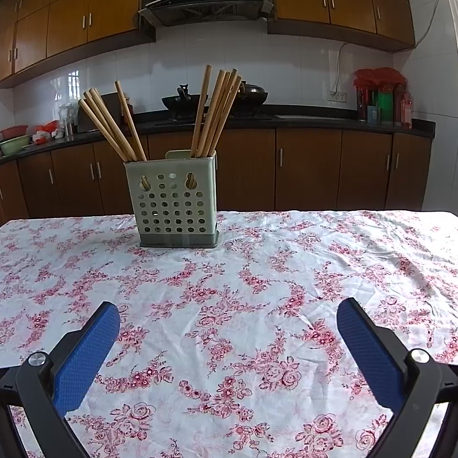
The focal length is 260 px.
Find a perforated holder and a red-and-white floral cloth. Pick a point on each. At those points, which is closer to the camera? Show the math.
Perforated holder: pixel (171, 191), depth ≈ 37.2 cm
Red-and-white floral cloth: pixel (230, 386), depth ≈ 19.2 cm
Comparison: 19.2 < 37.2
Closer: red-and-white floral cloth
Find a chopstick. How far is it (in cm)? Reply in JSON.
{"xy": [202, 98], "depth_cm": 29.0}
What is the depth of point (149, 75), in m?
1.768
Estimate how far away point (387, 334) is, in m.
0.075
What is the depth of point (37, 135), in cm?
175.9
